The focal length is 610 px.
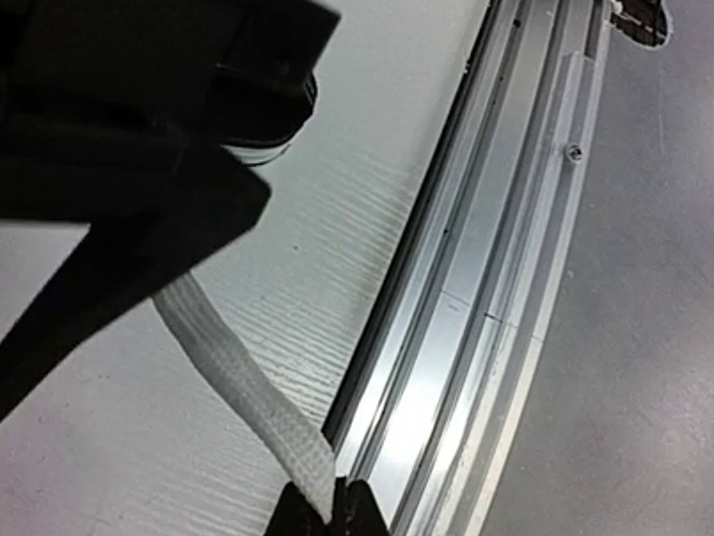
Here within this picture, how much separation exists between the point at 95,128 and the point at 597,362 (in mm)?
332

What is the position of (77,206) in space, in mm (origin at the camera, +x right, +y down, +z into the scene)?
(-33, -7, 66)

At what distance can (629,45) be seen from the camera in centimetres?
41.6

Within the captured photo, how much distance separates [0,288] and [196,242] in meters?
0.208

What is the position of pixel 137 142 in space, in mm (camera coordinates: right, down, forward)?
(-25, -14, 65)

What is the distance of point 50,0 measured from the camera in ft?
0.162

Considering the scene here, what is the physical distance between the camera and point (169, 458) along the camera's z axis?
25.7cm

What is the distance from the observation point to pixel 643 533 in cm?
32.6

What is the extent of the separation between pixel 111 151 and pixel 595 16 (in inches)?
17.37

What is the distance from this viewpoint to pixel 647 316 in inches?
14.13

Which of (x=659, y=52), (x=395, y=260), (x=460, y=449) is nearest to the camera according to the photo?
(x=460, y=449)

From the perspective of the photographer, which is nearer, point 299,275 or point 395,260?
point 299,275

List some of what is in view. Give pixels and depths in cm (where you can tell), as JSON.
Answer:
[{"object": "flat white lace", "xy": [233, 373]}, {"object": "aluminium rail", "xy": [491, 293], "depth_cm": 32.0}]

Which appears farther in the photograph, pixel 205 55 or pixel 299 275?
pixel 299 275

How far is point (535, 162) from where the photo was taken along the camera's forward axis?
0.351 meters

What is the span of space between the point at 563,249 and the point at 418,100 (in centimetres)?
12.3

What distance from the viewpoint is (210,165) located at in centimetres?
8.1

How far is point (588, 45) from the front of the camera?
396 mm
